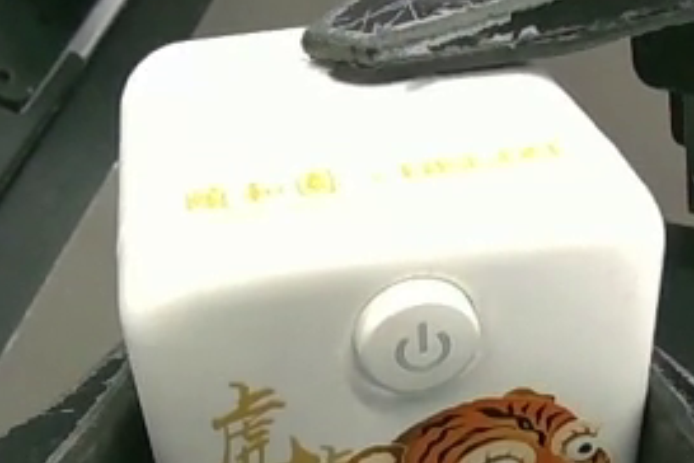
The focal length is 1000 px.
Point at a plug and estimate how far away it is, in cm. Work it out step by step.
Location: (392, 352)
Endpoints: (126, 336), (654, 315)
Apparent size = √((654 − 126)² + (336 − 315)²) = 528 px
True size ≈ 5.4 cm
Depth = focal length × true size ÷ apparent size = 1000 × 5.4 ÷ 528 = 10.2 cm
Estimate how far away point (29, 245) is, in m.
0.461
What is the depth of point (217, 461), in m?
0.102
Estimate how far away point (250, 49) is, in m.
0.124
